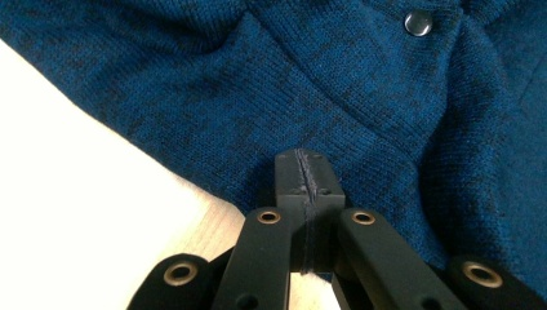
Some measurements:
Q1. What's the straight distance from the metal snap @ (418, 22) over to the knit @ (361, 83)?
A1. 4.6 cm

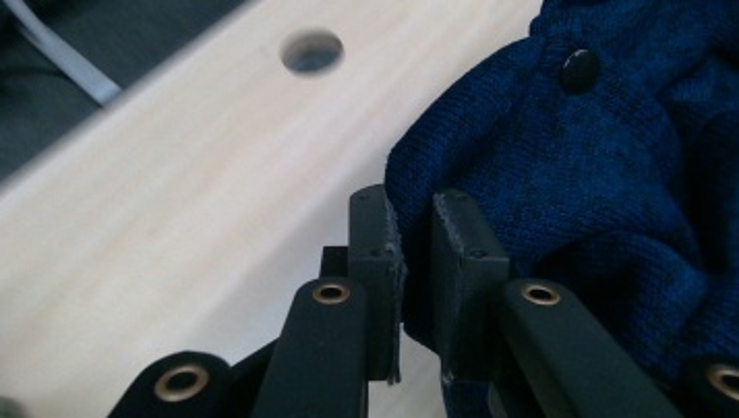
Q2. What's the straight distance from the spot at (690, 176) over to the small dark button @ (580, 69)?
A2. 5.8 cm

